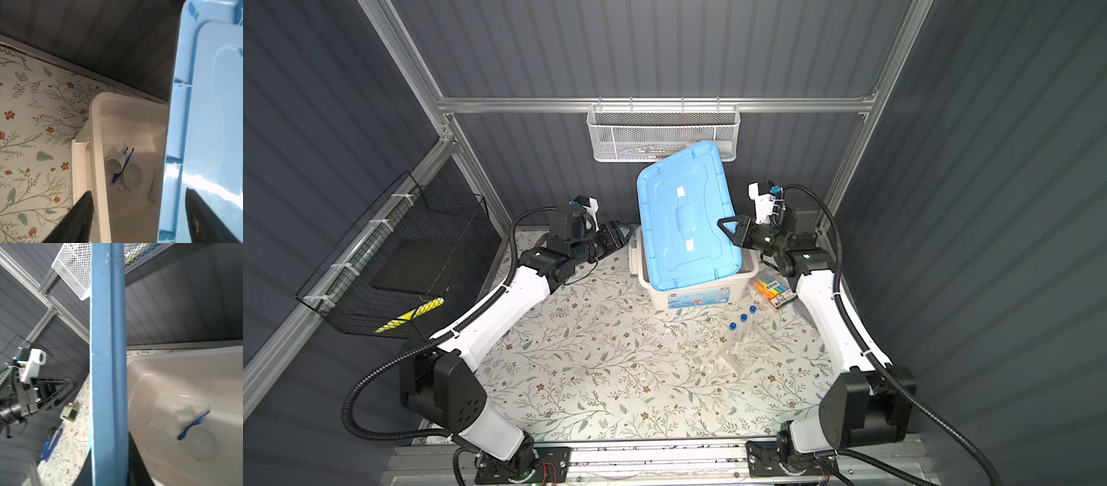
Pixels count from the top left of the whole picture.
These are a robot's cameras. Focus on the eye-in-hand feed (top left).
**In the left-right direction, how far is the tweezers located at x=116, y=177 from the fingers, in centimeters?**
Something like 5.6 centimeters to the left.

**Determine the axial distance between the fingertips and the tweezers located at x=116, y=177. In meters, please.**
About 0.212 meters along the axis.

